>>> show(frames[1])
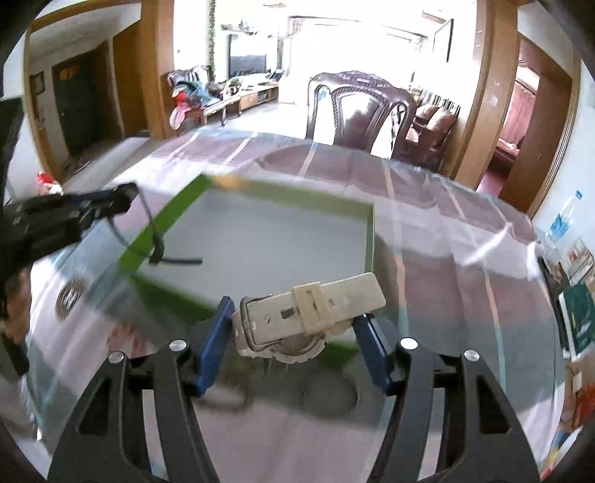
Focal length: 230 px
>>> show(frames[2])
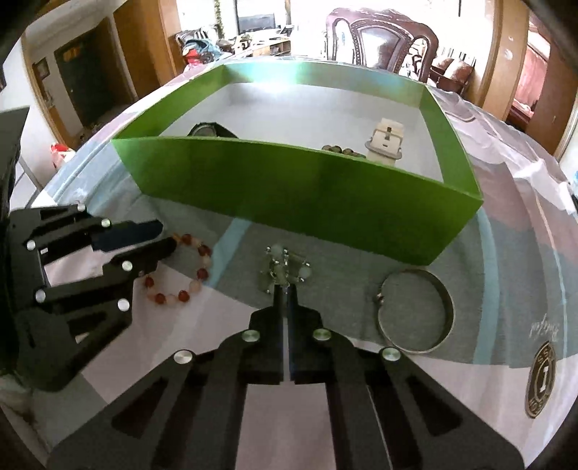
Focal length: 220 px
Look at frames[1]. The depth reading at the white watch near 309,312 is 10 cm.
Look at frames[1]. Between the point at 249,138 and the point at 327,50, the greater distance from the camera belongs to the point at 327,50.
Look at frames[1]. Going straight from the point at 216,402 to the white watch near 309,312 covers 17 cm.
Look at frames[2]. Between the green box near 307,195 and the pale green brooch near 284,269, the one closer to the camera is the green box.
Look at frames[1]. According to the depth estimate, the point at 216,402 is 18 cm from the camera.
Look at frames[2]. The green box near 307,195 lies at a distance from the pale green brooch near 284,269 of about 5 cm.
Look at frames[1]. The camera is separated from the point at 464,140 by 145 cm.
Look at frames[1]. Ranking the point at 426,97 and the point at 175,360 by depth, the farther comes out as the point at 426,97.
